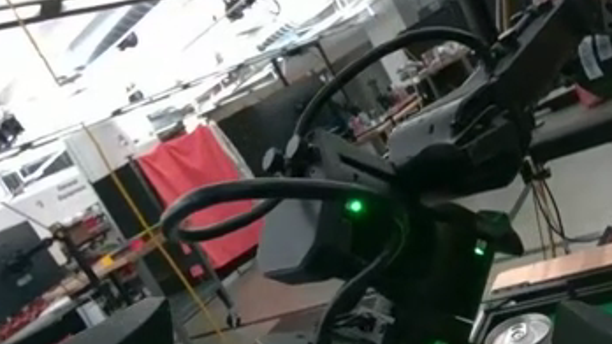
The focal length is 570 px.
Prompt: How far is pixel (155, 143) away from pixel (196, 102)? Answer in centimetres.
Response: 50

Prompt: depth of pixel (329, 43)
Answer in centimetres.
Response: 519

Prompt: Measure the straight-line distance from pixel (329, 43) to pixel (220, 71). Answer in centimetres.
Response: 100

